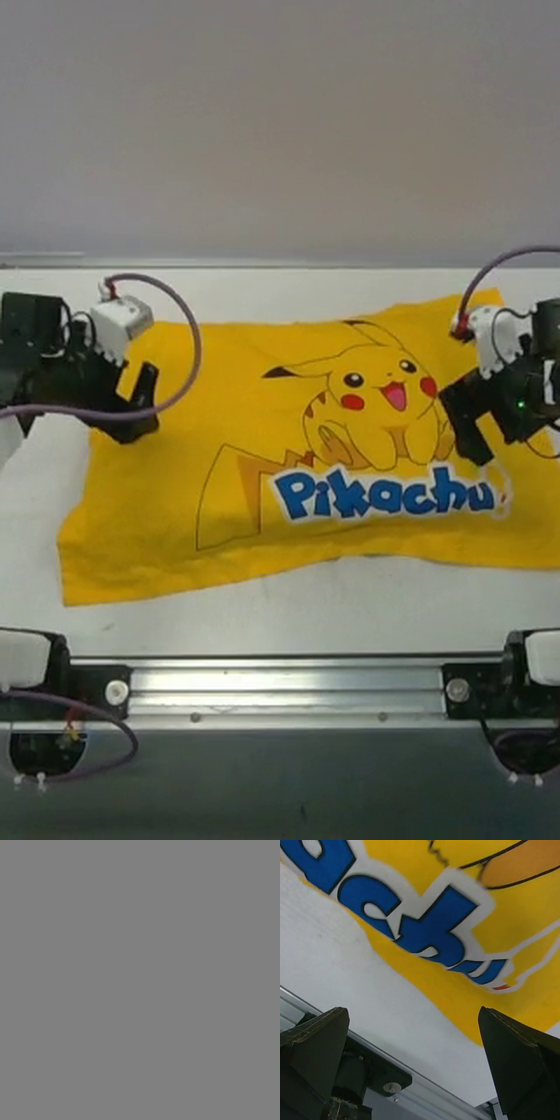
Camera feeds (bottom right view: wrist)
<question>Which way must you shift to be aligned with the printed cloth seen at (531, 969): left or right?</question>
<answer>right</answer>
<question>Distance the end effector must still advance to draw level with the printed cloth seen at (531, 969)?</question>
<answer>about 0.082 metres</answer>
